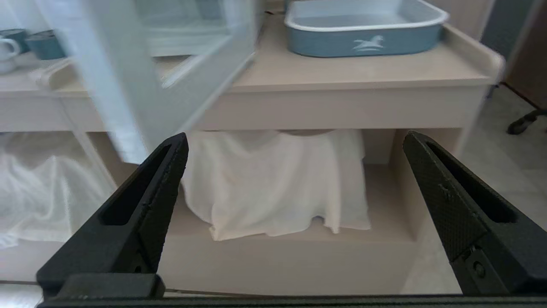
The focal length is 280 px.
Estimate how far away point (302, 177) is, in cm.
75.6
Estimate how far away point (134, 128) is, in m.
0.283
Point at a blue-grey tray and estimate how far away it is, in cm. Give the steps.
Location: (363, 31)
Opposite edges: (286, 28), (442, 28)
Apparent span = 442 − 286 = 156 px
Actual span ≈ 32.3 cm
Depth = focal length × actual span ÷ apparent span = 280 × 32.3 ÷ 156 = 58.0 cm
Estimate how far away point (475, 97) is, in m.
0.506
